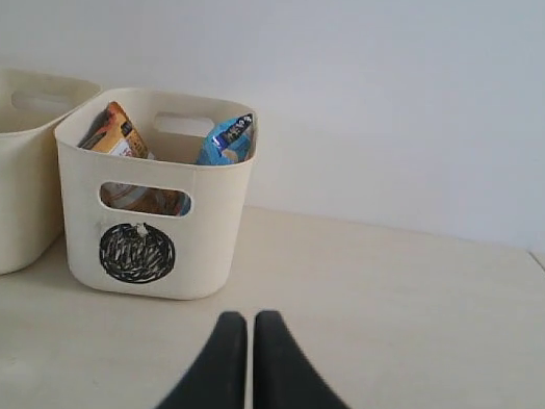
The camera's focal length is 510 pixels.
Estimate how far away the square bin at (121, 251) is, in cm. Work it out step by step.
Physical size ~ 15.7 cm
Edges: (61, 181), (242, 206)
Apparent size = sqrt((242 - 61)**2 + (206 - 181)**2) = 183 px
Distance = focal length * physical size / apparent size = 510 * 15.7 / 183 = 43.8 cm
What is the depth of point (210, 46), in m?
0.618
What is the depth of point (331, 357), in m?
0.442
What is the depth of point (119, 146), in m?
0.509
